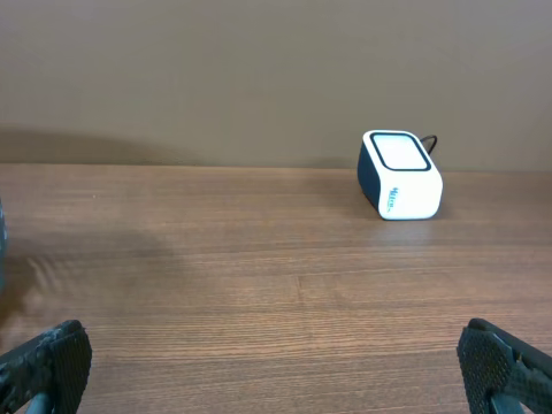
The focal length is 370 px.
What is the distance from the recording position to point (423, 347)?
31.7 cm

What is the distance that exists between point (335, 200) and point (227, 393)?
33.0cm

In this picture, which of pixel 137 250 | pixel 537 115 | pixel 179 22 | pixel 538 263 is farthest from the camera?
pixel 537 115

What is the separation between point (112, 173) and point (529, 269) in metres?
0.571

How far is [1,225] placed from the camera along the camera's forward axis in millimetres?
335

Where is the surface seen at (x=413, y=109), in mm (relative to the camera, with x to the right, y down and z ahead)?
(227, -160, 613)

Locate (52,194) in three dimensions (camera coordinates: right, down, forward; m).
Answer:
(-0.296, -0.016, 0.492)

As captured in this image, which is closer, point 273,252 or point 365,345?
point 365,345

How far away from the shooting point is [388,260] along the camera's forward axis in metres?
0.422

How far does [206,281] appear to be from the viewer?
14.61 inches

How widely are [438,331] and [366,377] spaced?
9.1 centimetres

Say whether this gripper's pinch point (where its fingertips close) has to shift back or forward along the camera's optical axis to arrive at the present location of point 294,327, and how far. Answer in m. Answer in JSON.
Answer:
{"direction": "forward", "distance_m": 0.232}

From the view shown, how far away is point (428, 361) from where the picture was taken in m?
0.304

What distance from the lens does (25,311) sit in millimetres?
320

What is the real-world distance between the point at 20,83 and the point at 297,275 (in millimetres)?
478

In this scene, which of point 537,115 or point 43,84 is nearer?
point 43,84

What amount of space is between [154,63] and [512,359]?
22.13 inches

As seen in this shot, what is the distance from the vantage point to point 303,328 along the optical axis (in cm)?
32.6

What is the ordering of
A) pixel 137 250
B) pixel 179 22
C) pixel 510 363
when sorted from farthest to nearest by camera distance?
1. pixel 179 22
2. pixel 137 250
3. pixel 510 363

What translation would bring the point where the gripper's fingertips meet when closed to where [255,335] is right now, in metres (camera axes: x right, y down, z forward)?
(-0.016, 0.075, 0.221)

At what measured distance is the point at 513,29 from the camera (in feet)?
1.848

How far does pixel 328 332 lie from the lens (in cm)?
32.4

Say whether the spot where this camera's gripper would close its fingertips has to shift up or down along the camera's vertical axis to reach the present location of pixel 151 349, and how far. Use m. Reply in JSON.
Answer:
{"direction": "down", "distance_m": 0.079}

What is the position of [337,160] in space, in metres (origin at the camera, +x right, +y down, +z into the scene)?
(0.106, -0.080, 0.645)

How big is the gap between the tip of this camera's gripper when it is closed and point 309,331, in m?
0.243

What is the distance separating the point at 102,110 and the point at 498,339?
0.595 m

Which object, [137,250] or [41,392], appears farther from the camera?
[137,250]
